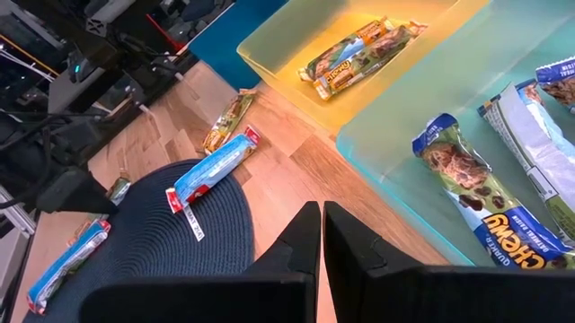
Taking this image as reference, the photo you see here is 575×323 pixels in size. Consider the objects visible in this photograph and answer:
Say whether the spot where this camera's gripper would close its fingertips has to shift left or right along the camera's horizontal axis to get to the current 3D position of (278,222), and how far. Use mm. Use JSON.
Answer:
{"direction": "left", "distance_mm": 24}

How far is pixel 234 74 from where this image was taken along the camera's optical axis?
44.4 centimetres

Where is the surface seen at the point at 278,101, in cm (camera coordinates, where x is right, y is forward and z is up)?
(-1.8, 40.0, 8.1)

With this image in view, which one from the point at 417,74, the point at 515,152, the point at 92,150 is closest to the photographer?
the point at 515,152

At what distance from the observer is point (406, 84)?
8.68 inches

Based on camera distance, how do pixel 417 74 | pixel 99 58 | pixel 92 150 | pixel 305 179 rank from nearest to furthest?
pixel 417 74 → pixel 305 179 → pixel 99 58 → pixel 92 150

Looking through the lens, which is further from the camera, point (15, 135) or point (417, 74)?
point (15, 135)

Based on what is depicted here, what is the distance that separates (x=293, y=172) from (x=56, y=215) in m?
0.543

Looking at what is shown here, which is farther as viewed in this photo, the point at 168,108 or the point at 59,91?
the point at 59,91

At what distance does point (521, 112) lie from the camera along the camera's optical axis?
0.189 m

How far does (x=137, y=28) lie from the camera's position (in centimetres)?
96.5

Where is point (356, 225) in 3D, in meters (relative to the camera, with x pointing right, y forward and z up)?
(0.018, 0.081, -0.018)

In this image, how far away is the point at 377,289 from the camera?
0.172ft

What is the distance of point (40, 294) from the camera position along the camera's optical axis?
360 mm

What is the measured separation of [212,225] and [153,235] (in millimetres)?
101

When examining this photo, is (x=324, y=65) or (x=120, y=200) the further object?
(x=120, y=200)

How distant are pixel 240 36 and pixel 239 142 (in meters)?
0.313

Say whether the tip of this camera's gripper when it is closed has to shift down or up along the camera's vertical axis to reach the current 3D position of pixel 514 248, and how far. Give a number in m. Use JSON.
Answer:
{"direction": "down", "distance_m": 0.030}

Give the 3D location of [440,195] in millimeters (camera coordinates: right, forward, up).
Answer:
(110, 213, -25)

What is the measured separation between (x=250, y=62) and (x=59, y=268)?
0.369 m

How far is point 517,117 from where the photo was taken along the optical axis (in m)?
0.189

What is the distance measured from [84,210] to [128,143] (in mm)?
233

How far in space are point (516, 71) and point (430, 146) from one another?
111 mm

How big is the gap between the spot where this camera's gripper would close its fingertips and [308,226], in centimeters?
2.9

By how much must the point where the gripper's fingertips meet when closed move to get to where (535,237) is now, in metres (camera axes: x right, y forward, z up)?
(0.120, 0.044, -0.023)

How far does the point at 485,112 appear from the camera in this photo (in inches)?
8.77

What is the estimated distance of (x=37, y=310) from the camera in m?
0.364
